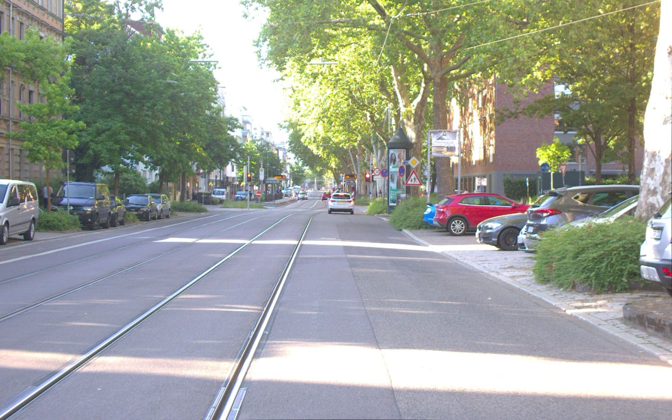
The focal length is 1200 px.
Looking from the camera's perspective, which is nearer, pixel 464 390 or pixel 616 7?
pixel 464 390

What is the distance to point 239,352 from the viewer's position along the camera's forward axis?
11.4 meters

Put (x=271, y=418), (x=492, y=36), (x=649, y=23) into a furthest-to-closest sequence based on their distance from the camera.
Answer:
1. (x=649, y=23)
2. (x=492, y=36)
3. (x=271, y=418)

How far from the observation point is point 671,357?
11.6 metres

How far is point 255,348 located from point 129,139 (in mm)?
49130

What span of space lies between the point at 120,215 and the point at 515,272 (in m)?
32.0

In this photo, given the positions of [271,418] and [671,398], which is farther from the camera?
[671,398]

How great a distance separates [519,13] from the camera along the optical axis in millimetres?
43827

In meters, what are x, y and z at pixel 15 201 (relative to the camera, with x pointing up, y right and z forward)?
(0.13, -9.38, 35.31)

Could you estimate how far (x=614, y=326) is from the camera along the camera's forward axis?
1438cm

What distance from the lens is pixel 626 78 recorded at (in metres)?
53.3

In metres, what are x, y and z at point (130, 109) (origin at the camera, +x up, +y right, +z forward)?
(5.16, -10.91, 64.39)

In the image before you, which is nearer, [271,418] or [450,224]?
[271,418]

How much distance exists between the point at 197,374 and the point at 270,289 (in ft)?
28.2

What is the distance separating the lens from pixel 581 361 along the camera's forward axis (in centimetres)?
1130

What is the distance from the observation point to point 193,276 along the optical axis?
2080 cm

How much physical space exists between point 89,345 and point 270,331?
7.35 ft

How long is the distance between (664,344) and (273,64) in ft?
146

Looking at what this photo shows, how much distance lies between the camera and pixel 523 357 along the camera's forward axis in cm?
1150

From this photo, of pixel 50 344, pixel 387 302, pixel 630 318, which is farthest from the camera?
pixel 387 302

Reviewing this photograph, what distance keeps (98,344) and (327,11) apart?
114ft

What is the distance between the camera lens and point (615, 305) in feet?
54.4

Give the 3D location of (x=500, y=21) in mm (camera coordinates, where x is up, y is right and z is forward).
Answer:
(6936, 6316, 45436)
